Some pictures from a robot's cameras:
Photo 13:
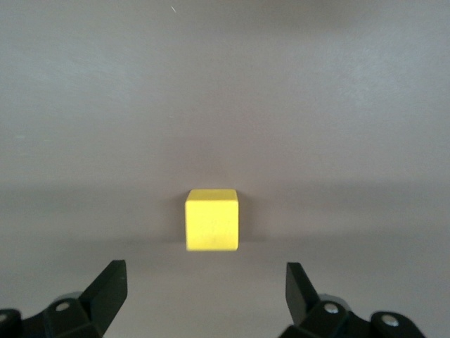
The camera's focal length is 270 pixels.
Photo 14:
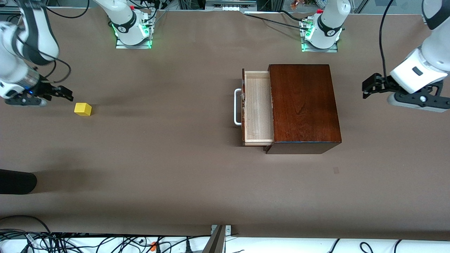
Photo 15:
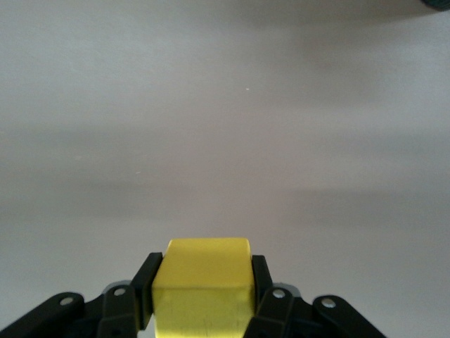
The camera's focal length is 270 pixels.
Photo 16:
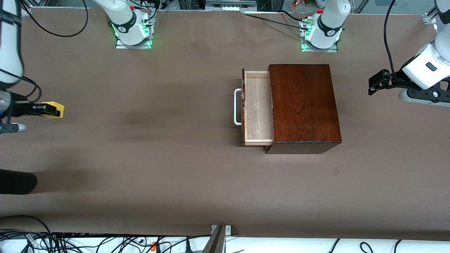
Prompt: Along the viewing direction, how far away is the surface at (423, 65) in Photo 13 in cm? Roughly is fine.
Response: 28 centimetres

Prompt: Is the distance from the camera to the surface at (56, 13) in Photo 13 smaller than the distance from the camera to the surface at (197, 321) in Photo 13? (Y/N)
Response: Y

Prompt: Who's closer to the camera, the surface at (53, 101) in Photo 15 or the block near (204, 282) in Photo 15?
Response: The block near (204, 282) in Photo 15

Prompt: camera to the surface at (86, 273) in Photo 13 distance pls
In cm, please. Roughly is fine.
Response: 31 centimetres

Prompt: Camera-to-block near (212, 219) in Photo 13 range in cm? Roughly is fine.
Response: 25 centimetres

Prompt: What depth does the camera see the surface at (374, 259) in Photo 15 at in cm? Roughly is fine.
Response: 43 centimetres

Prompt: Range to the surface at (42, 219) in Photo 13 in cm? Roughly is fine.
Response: 30 centimetres

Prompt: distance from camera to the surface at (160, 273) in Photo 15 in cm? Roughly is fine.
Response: 13 centimetres

